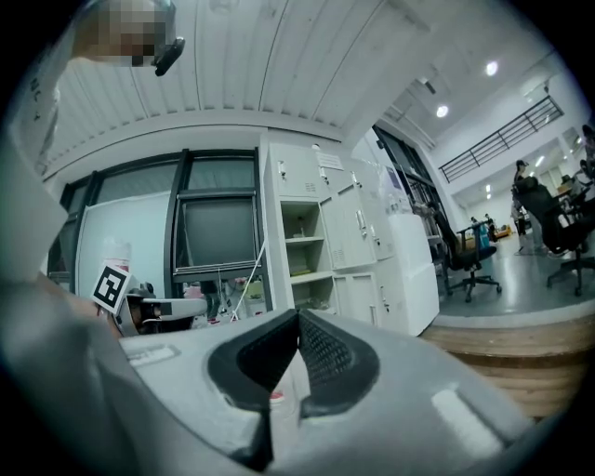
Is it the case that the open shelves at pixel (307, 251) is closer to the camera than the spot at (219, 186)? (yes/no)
Yes.
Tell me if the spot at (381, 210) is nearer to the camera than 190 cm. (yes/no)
Yes.
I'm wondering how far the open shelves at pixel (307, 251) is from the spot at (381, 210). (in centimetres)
Somewhere around 70.6 cm.
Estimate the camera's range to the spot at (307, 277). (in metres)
Maybe 0.705 m.
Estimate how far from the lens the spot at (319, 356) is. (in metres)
The depth is 0.076 m.
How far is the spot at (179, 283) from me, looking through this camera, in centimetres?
104.1 cm, roughly.
